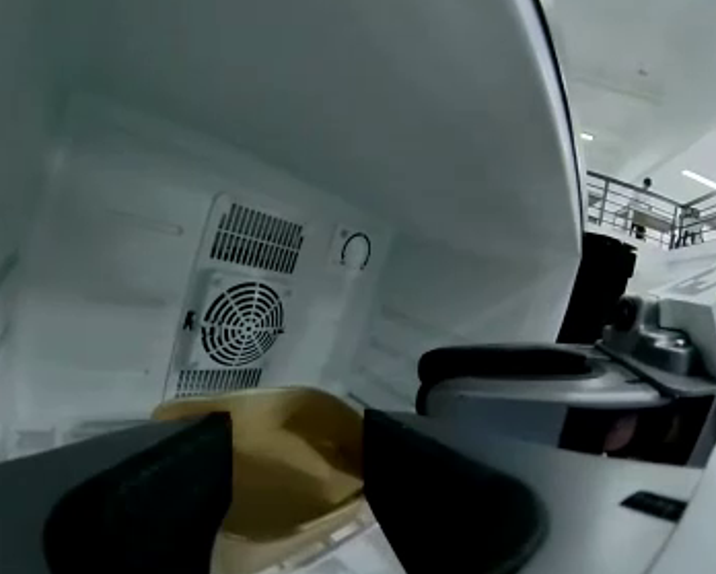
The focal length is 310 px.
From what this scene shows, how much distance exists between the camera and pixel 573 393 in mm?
116

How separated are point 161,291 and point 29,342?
102 millimetres

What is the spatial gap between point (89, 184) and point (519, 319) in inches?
14.36

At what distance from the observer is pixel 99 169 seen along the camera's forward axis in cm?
14.4

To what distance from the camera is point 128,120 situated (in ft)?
0.476

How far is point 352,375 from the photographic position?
0.390 meters

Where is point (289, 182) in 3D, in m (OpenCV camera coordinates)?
(-0.058, -0.091, 0.253)

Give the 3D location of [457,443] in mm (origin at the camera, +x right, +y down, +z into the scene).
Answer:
(25, 38, 74)

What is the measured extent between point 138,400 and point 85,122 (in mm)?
217

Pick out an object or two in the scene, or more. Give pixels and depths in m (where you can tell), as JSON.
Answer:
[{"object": "tan container", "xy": [287, 474]}, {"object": "fan", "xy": [241, 324], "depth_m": 0.252}]

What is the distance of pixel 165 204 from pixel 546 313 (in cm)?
33.3

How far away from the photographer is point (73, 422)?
17.0 cm

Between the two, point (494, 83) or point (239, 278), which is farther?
point (239, 278)

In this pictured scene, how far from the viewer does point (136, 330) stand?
0.196 meters

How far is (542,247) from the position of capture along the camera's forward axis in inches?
10.15

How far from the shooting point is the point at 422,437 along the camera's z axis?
7.9 cm

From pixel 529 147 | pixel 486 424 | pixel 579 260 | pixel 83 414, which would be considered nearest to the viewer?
pixel 529 147

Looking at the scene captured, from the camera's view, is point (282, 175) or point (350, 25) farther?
point (282, 175)
